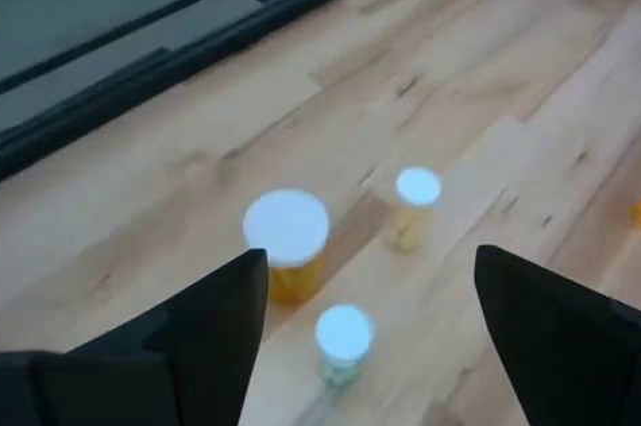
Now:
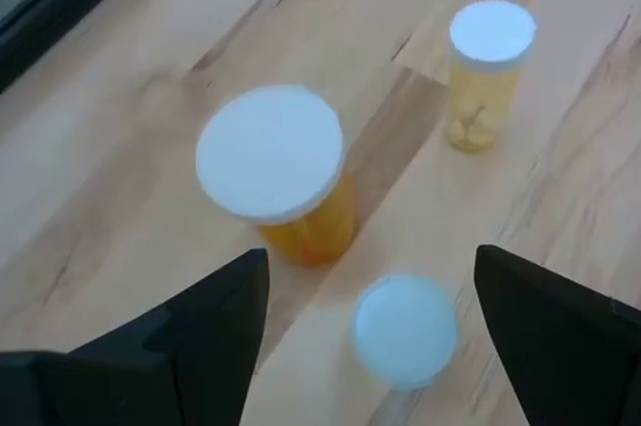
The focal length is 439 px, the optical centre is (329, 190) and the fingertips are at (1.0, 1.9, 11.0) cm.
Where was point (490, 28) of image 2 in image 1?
[417, 186]
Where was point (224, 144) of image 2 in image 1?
[261, 218]
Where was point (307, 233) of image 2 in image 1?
[292, 279]
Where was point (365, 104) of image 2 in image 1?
[339, 207]
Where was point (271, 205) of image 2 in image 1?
[280, 256]
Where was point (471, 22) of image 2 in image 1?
[407, 180]
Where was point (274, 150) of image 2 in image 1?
[289, 227]
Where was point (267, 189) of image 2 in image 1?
[281, 248]
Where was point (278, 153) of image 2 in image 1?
[291, 229]
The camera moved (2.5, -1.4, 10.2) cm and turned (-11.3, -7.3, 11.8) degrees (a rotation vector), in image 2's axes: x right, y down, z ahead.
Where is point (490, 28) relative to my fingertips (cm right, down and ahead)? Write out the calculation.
Match in image 1: (417, 186)
Lens distortion: small
With the camera's turn undone = (417, 186) rotated by (11.3, 7.3, -11.8) degrees = (468, 72)
Disparity in y = 72 − 28 = 44 px
Pixels from centre = 72 − 190 = -118 px
Depth = (focal length × move down − pixels from centre × move ahead) / disparity = (439 × (-1.4) − (-118) × 10.2) / 44 = (-614.6 − (-1203.6)) / 44 = 589 / 44 = 13.4 cm
Right of the camera = (x − centre x) × depth / focal length = (490 − 329) × 13.4 / 439 = 4.9 cm
Down from the camera = (y − centre y) × depth / focal length = (28 − 190) × 13.4 / 439 = -4.9 cm
From the fingertips = (right, down, depth) − fingertips = (4.9, -4.9, 13.4) − (1.0, 1.9, 11.0) = (3.9, -6.8, 2.4) cm
Between the fingers? no
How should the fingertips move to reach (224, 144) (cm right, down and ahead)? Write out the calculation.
Match in image 1: (261, 218)
Lens distortion: small
With the camera's turn undone = (261, 218) rotated by (11.3, 7.3, -11.8) degrees = (315, 139)
Disparity in x = 315 − 224 = 91 px
Pixels from centre = 315 − 329 = -14 px
Depth = (focal length × move right − pixels from centre × move ahead) / disparity = (439 × 2.5 − (-14) × 10.2) / 91 = (1097.5 − (-142.8)) / 91 = 1240.3 / 91 = 13.6 cm
Right of the camera = (x − centre x) × depth / focal length = (224 − 329) × 13.6 / 439 = -3.3 cm
Down from the camera = (y − centre y) × depth / focal length = (144 − 190) × 13.6 / 439 = -1.4 cm
From the fingertips = (right, down, depth) − fingertips = (-3.3, -1.4, 13.6) − (1.0, 1.9, 11.0) = (-4.3, -3.3, 2.6) cm
Between the fingers? no
